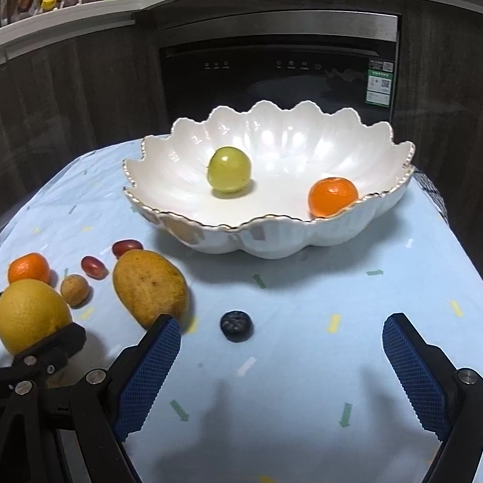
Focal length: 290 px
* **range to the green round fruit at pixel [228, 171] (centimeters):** 27.6
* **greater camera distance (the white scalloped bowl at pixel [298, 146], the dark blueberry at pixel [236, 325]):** white scalloped bowl
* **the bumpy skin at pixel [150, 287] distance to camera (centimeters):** 17.4
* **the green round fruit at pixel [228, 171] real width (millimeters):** 44
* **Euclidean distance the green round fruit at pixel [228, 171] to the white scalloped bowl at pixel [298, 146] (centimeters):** 12.8
